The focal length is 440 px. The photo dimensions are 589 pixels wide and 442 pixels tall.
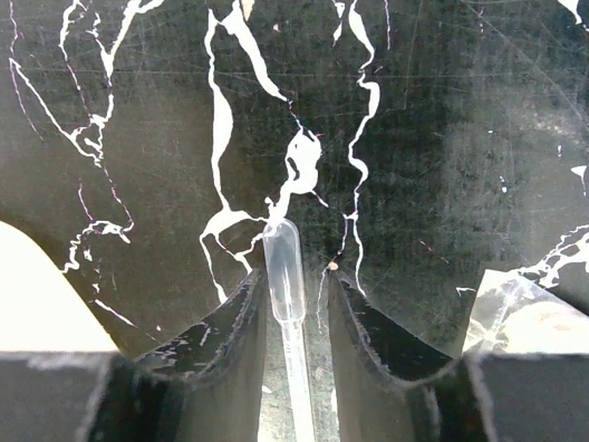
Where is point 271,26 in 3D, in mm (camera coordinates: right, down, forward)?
(-7, -56, 127)

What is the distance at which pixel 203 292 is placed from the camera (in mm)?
164

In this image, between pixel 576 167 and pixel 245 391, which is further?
pixel 576 167

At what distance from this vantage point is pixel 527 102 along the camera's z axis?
12.6 cm

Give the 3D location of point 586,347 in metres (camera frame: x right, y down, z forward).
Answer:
(0.092, 0.040, 0.134)

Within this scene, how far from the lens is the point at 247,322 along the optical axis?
0.098 m

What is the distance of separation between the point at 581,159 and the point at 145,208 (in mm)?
142

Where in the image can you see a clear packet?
(523, 317)

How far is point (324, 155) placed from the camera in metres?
0.139

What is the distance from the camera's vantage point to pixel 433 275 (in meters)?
0.150

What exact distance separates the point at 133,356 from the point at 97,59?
0.374 ft

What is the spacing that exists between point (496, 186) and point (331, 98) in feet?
0.193

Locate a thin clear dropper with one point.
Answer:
[283,266]

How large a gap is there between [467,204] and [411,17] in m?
0.059

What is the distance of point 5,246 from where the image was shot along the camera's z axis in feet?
0.535

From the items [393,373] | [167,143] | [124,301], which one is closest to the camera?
[393,373]

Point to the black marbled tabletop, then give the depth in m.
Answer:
[110, 86], 0.139 m

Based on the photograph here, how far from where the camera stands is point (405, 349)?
80 mm

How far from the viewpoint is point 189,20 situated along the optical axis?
0.424ft

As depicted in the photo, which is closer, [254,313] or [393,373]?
[393,373]
